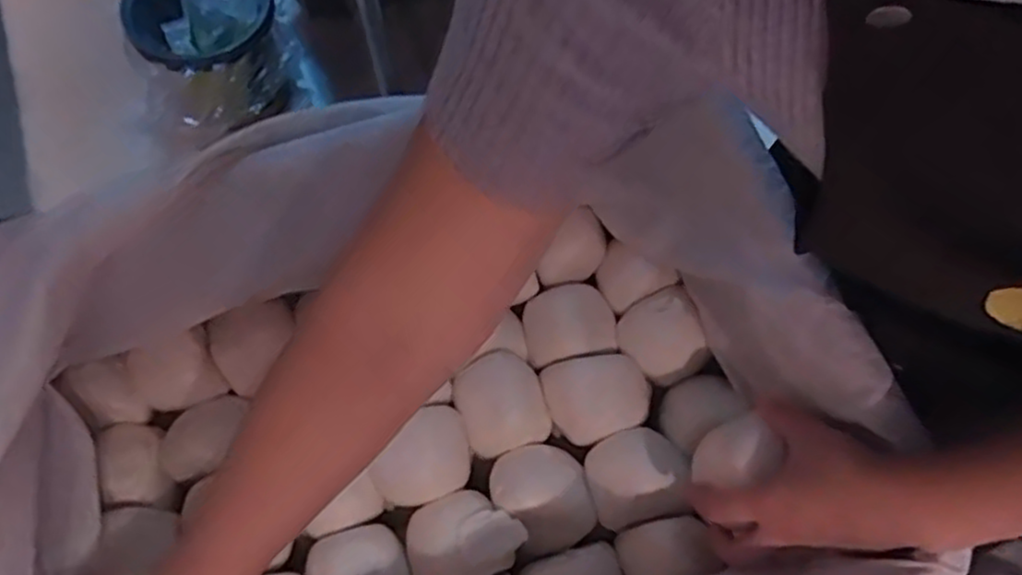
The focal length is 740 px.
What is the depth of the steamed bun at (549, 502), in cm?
61.2
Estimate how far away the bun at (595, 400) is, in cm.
63.1
